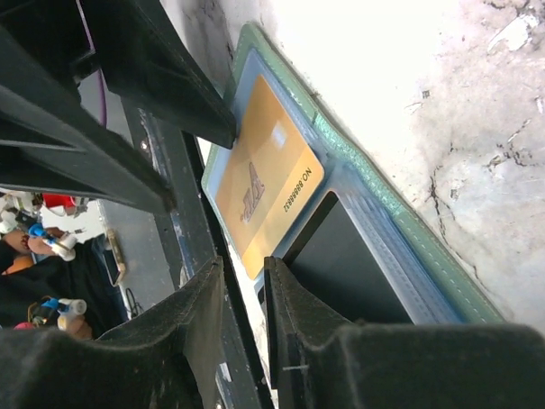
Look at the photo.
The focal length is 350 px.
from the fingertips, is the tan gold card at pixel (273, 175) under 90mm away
Yes.

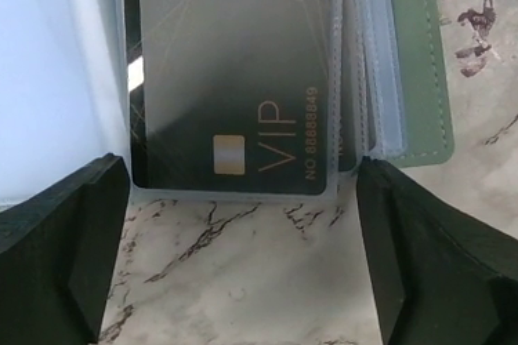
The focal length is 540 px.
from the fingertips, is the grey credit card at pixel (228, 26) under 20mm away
No.

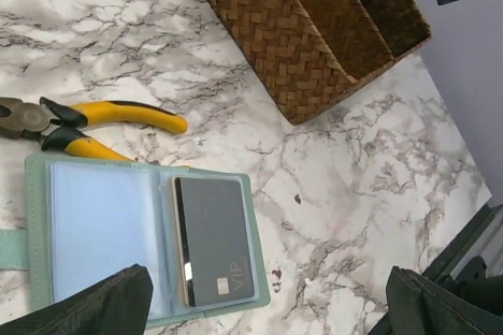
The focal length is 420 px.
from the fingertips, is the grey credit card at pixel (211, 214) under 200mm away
Yes.

